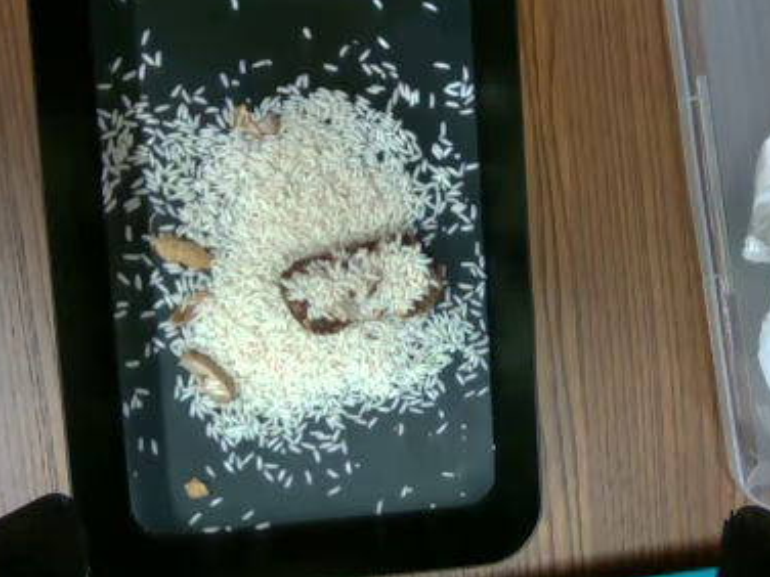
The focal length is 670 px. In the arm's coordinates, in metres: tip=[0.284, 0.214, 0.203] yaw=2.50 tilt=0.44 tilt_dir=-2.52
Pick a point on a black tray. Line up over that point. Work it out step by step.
Black tray: pixel (459, 524)
Where the gripper would land: (337, 358)
Offset right in the picture: about 0.058 m
Offset up in the picture: about -0.079 m
Picture right, in the arm's axes = (cos(yaw), sin(yaw)) = (cos(2.50), sin(2.50)) = (-0.801, 0.598)
Picture up, in the arm's axes = (-sin(yaw), cos(yaw)) = (-0.598, -0.801)
Move = offset right * picture right + offset up * picture up = 0.058 * (-0.801, 0.598) + (-0.079) * (-0.598, -0.801) = (0.001, 0.098) m
Target = tip + move = (0.284, 0.214) + (0.001, 0.098) = (0.285, 0.312) m
Distance to move = sqrt(0.001^2 + 0.098^2) = 0.098 m
Lined up to begin with (within 0.02 m)? 0.098 >= 0.02, so no
